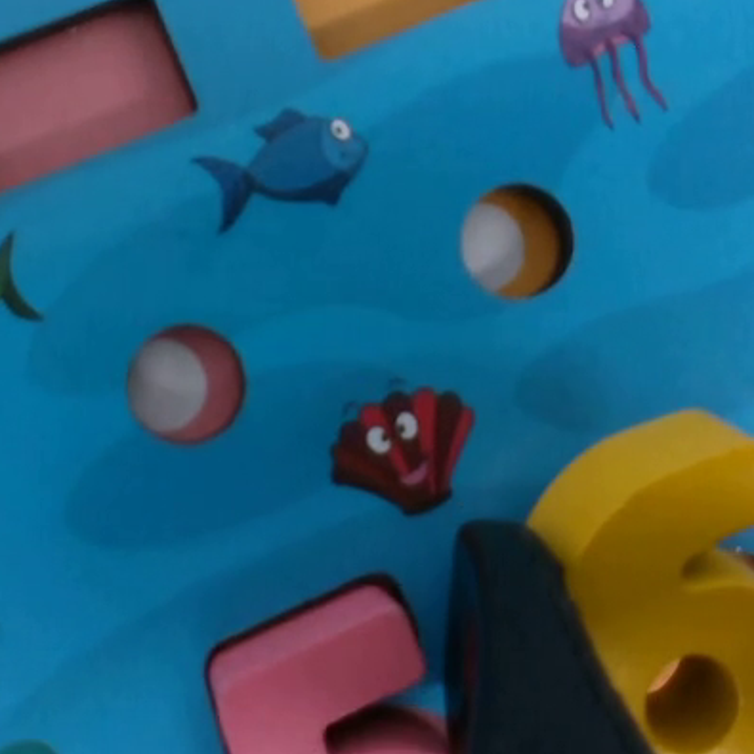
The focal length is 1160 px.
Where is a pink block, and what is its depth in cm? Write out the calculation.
Position in the image: (283, 684)
Opposite edges: (222, 728), (423, 672)
Size in the image = √((423 − 222)² + (728 − 672)²) = 209 px
Physical size ≈ 1.9 cm
Depth = focal length × physical size / size in the image = 1160 × 1.9 / 209 = 10.5 cm
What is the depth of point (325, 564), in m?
0.114
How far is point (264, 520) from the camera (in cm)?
11.3
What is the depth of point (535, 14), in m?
0.121
